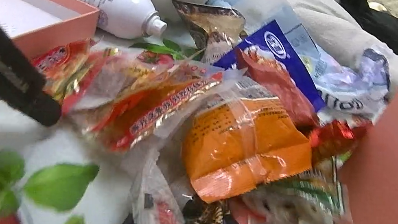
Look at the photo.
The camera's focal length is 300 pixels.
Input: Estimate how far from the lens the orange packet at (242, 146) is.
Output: About 16.5 cm.
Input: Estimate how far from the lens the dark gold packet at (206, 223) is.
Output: About 13.7 cm.
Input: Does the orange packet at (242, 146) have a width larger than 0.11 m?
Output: Nope
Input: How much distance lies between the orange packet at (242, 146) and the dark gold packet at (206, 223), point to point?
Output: Best guess: 5.1 cm.
